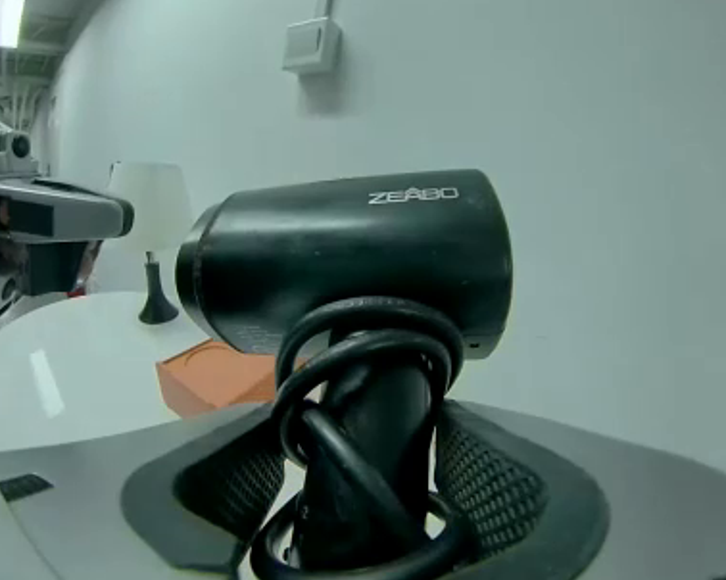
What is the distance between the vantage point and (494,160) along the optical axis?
345 mm

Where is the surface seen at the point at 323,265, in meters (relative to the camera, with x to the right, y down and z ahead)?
(-0.014, -0.008, 0.099)

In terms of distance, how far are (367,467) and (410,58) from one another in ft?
1.60

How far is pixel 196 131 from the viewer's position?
2.091ft

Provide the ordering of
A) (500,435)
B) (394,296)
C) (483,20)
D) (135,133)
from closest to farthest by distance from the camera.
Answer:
(500,435) → (394,296) → (483,20) → (135,133)

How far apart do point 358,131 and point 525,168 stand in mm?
261

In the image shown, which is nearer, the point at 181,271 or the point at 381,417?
the point at 381,417

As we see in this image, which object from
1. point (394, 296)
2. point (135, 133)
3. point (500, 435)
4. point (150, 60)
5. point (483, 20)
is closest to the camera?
point (500, 435)

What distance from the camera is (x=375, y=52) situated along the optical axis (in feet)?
1.23

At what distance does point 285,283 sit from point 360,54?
0.48m

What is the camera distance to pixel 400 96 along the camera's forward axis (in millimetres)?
381

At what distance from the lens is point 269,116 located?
50.7 centimetres

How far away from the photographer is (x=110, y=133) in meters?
0.99

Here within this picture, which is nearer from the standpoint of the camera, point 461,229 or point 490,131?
point 461,229

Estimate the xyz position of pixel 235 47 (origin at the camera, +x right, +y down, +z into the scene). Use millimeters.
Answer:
(-299, -553, 508)

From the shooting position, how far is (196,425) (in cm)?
8.2

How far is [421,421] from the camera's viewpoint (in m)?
0.09

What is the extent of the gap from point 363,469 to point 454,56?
47.1cm

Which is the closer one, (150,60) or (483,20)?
(483,20)

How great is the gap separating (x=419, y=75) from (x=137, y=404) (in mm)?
660

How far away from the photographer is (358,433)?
86 mm

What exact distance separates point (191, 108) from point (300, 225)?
0.83m

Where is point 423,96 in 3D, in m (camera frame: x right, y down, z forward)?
(0.088, -0.279, 0.365)
